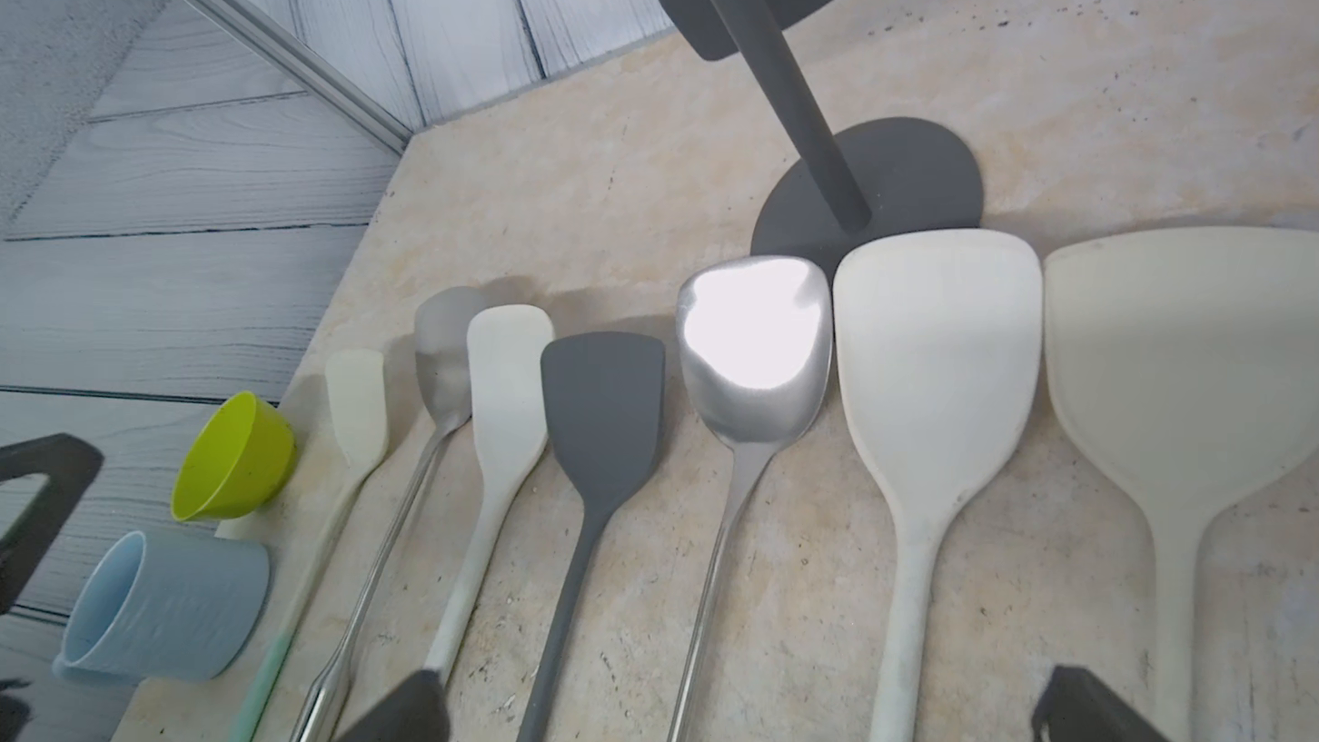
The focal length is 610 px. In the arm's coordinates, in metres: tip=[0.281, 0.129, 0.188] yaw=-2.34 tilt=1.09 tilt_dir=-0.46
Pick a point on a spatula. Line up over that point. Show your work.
Spatula: at (1201, 323)
Spot straight below the gripper: (985, 712)
Offset right in the image ≈ 0.102 m
Offset up in the image ≈ 0.116 m
Image right, in the arm's axes = (cos(yaw), sin(yaw)) = (cos(-2.34), sin(-2.34)) = (-0.696, -0.718)
Image up, in the arm's axes = (-sin(yaw), cos(yaw)) = (0.718, -0.696)
Move = offset right * image right + offset up * image up = 0.102 * (-0.696, -0.718) + 0.116 * (0.718, -0.696) = (0.012, -0.154) m
Target = tip + move = (0.281, 0.129) + (0.012, -0.154) = (0.293, -0.025) m
Length of the move = sqrt(0.012^2 + (-0.154)^2) = 0.154 m
Lined up already (within 0.02 m)? 0.154 >= 0.02, so no
